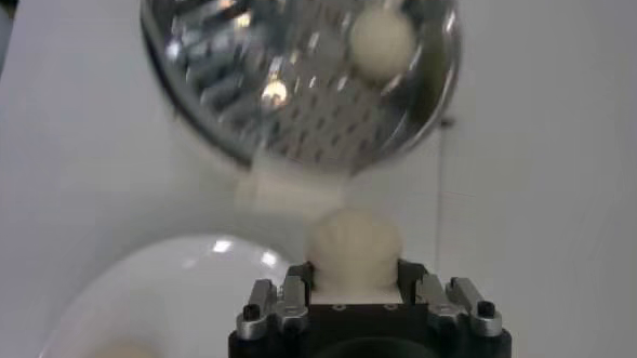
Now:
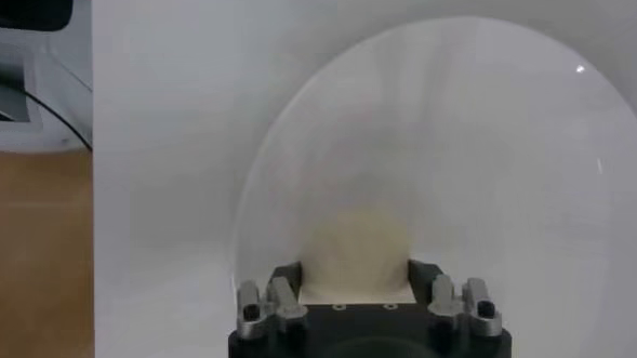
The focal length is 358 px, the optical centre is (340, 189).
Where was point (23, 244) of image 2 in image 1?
out of view
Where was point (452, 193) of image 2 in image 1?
[198, 328]
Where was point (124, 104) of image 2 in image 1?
out of view
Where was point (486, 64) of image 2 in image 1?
[220, 258]
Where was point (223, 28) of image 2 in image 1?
[60, 231]
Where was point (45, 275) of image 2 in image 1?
out of view
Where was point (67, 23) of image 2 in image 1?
out of view
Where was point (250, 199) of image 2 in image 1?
[55, 339]
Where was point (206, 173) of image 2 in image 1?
[30, 319]
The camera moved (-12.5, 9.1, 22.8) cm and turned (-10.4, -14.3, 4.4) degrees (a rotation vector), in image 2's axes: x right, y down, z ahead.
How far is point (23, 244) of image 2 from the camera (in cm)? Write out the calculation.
Same point in image 1: out of view, so can't triangulate
Depth by eye ≈ 89.4 cm
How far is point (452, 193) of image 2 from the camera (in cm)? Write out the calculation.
Same point in image 1: (198, 328)
Lens distortion: small
Corrected for the turn = (198, 328) rotated by (10.4, 14.3, -4.4) degrees = (306, 257)
Shift in x = 306 − 452 = -146 px
Pixels from centre = 306 − 340 = -34 px
Depth = (focal length × move right − pixels from centre × move ahead) ÷ shift = (358 × (-12.5) − (-34) × 22.8) ÷ (-146) = (-4475 − (-775.2)) ÷ (-146) = -3699.8 ÷ (-146) = 25.3 cm
